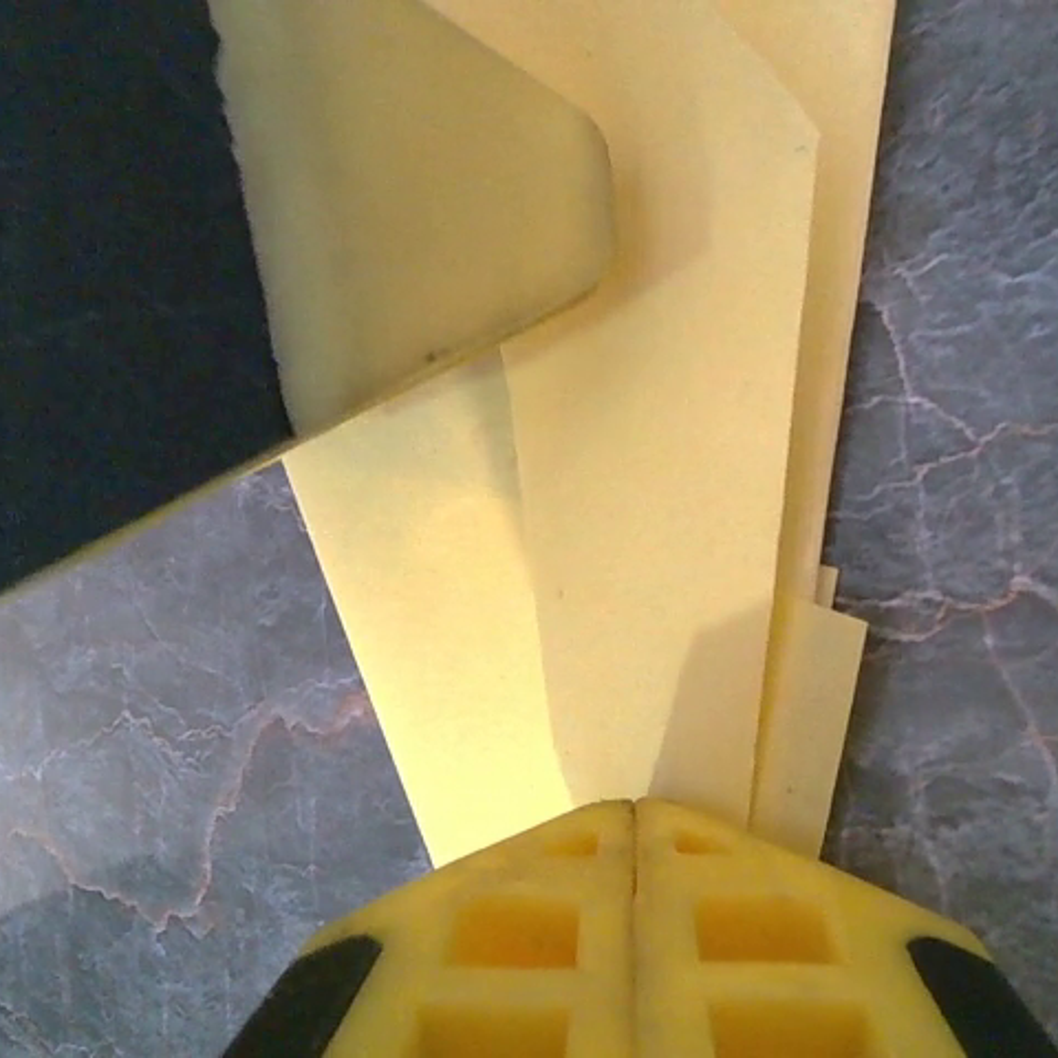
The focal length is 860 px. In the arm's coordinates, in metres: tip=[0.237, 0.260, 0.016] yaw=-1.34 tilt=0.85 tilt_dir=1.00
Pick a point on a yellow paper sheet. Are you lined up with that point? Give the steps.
Yellow paper sheet: at (655, 391)
Where the gripper would land if it went straight down: (664, 839)
Offset right in the image ≈ 0.002 m
Offset up in the image ≈ 0.050 m
Image right, in the arm's axes = (cos(yaw), sin(yaw)) = (cos(-1.34), sin(-1.34)) = (0.229, -0.973)
Image up, in the arm's axes = (-sin(yaw), cos(yaw)) = (0.973, 0.229)
Move = offset right × image right + offset up × image up = 0.002 × (0.229, -0.973) + 0.050 × (0.973, 0.229) = (0.049, 0.010) m
New position = tip + move = (0.237, 0.260) + (0.049, 0.010) = (0.286, 0.270) m
Distance to move = √(0.049² + 0.010²) = 0.050 m
Lined up (within 0.02 m)? 0.050 ≥ 0.02, so no
